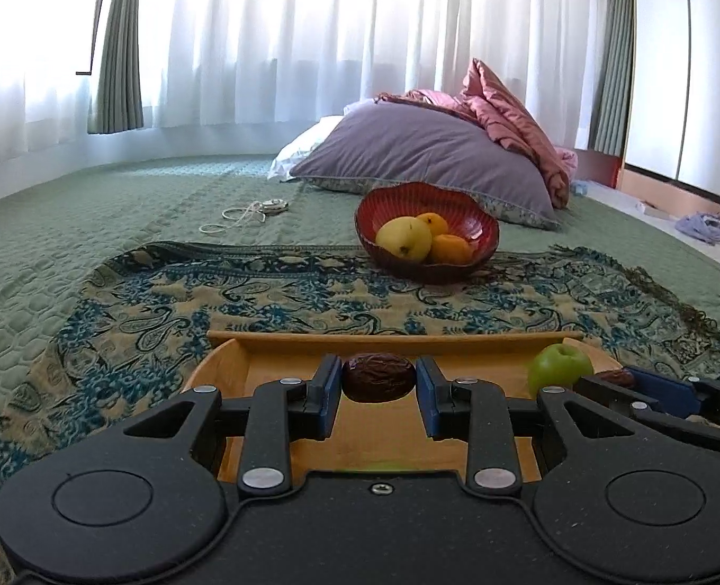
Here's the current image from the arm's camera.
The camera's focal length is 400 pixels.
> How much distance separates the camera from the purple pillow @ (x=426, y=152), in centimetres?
91.0 cm
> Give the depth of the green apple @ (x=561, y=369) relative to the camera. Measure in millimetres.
272 mm
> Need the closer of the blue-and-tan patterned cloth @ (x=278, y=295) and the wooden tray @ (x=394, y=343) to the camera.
the wooden tray
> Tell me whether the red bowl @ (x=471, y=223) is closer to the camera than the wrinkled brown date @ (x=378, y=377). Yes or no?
no
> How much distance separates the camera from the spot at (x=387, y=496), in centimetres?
5.9 cm
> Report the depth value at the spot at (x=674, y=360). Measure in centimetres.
34.9 cm
